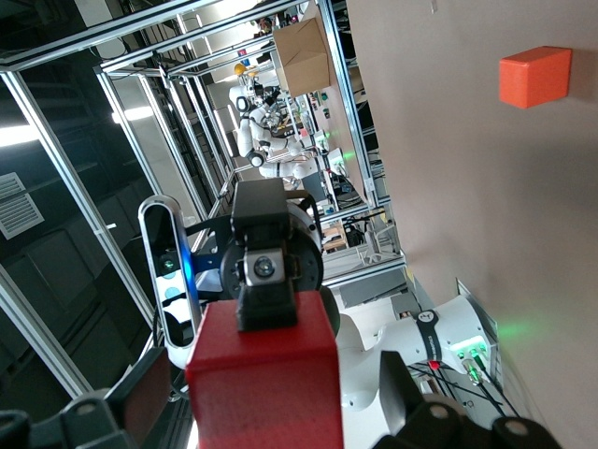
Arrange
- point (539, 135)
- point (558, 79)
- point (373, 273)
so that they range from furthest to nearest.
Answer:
point (373, 273)
point (539, 135)
point (558, 79)

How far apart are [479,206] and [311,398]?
675 mm

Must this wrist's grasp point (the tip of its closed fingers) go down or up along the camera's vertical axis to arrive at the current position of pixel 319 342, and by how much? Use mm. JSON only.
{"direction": "up", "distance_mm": 18}

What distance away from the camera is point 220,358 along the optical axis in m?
0.13

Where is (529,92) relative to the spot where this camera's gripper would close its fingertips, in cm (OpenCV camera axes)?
(26.2, -20.7, 23.1)

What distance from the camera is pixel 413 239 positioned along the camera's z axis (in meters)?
1.32

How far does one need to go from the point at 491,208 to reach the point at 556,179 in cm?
19.9

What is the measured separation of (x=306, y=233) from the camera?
28.2cm

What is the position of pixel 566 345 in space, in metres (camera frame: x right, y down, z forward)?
(0.406, 0.183, 0.548)

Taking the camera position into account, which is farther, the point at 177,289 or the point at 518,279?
the point at 518,279

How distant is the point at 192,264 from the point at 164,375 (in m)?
0.17

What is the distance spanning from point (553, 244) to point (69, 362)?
1250 millimetres

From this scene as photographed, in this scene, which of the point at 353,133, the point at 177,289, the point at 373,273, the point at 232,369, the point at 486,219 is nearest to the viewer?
the point at 232,369

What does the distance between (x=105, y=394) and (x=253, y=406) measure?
0.05 m

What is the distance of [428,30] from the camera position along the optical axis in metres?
0.70

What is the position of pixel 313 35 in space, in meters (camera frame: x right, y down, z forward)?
(0.070, -1.110, 2.093)

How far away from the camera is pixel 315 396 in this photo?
0.417 ft

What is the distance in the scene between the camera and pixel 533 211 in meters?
0.53

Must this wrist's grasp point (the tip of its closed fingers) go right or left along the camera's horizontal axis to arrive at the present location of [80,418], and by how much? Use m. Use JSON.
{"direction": "left", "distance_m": 0.052}

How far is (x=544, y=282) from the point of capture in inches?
21.95

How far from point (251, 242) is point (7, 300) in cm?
108.8

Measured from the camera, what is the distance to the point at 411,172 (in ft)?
3.59

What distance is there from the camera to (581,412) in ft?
1.85

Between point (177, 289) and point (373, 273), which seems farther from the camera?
point (373, 273)

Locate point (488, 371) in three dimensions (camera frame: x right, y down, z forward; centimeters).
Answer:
(45.7, 35.6, 87.7)

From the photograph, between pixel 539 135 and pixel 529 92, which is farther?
pixel 539 135

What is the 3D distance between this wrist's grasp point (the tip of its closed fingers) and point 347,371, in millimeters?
702
